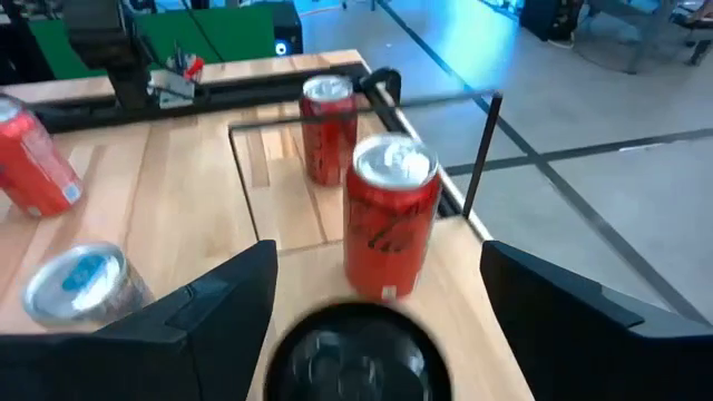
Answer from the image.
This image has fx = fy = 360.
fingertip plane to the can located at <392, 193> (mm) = 108
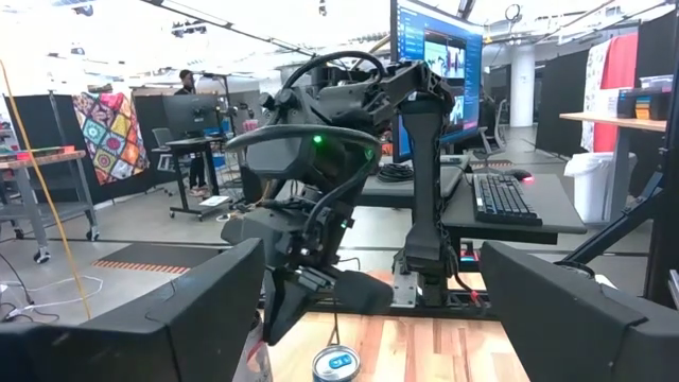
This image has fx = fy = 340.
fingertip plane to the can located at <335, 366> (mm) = 181
